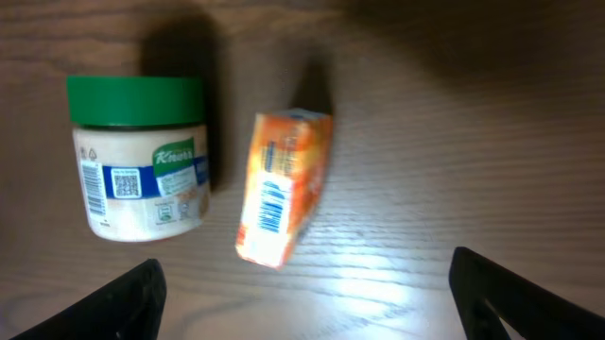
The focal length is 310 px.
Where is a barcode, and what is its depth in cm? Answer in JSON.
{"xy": [91, 168], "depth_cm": 14.4}
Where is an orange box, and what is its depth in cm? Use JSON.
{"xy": [293, 131], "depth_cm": 13.2}
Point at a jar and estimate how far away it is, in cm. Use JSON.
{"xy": [137, 113], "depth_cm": 14.0}
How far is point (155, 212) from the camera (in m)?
0.150
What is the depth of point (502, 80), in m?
0.152
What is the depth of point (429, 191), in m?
0.174
